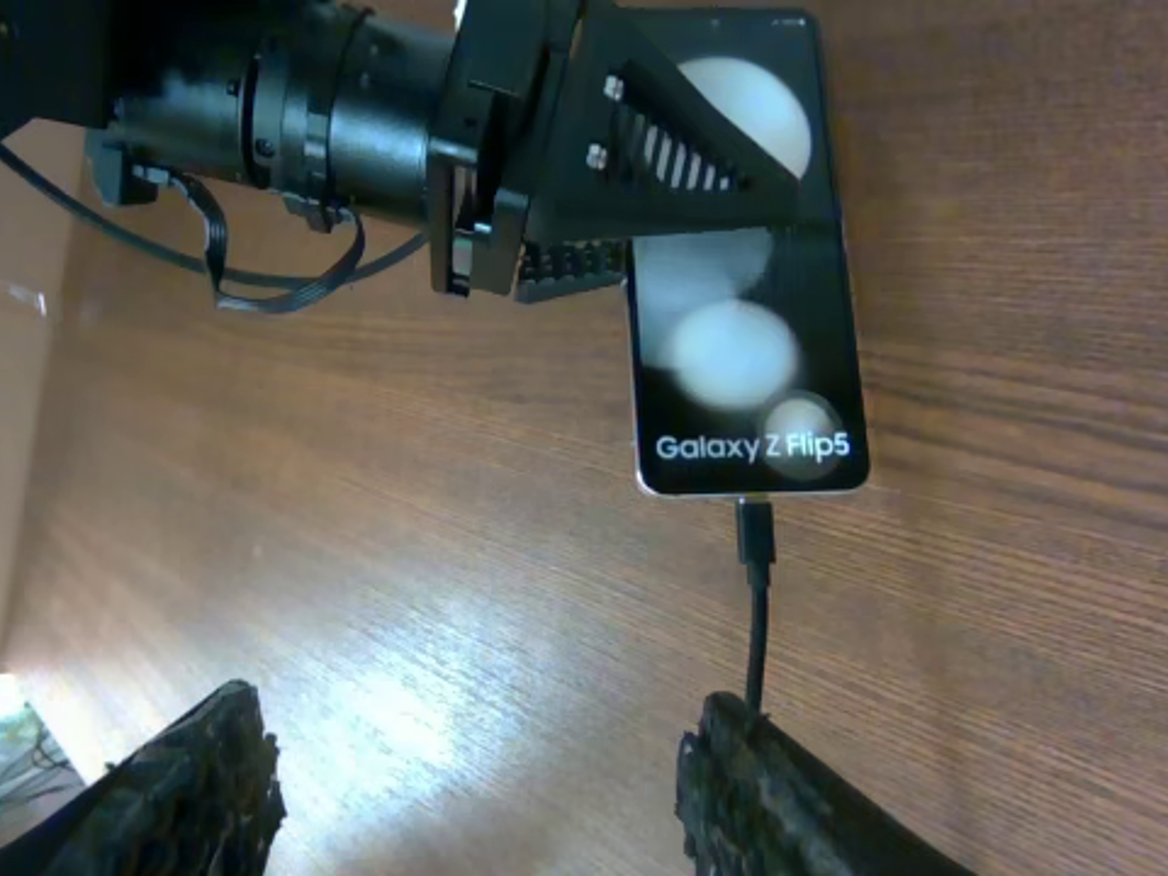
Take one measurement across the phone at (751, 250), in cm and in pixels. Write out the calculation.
Actual size ≈ 6.2 cm
Opposite edges: (631, 257), (842, 245)
Size in pixels = √((842 - 631)² + (257 - 245)²) = 211 px
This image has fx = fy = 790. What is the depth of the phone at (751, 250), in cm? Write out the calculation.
Distance = focal length × actual size / size in pixels = 790 × 6.2 / 211 = 23.2 cm
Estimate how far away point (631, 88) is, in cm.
21.2
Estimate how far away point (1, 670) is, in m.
0.829
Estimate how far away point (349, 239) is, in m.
0.459
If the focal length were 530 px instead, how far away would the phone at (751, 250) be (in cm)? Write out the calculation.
Distance = focal length × actual size / size in pixels = 530 × 6.2 / 211 = 15.6 cm
